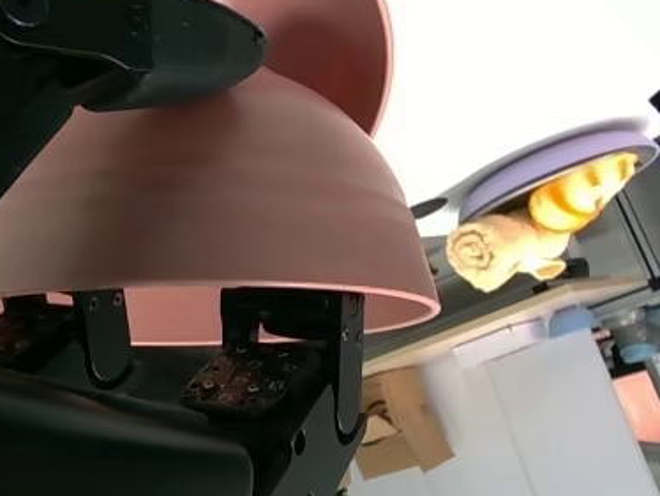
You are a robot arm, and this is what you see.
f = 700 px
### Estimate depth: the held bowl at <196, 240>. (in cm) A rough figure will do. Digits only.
11

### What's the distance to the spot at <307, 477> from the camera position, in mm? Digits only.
118

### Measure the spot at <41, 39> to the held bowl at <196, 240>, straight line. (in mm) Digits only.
40

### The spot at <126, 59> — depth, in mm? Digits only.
91

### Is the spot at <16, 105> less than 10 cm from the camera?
Yep.

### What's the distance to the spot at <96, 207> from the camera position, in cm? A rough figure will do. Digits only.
11

